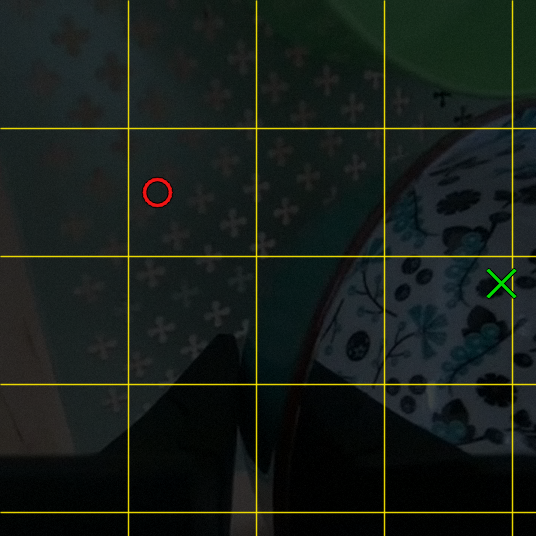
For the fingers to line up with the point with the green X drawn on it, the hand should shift 8 centimeters to the right.
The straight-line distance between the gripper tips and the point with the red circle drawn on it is 17 centimeters.
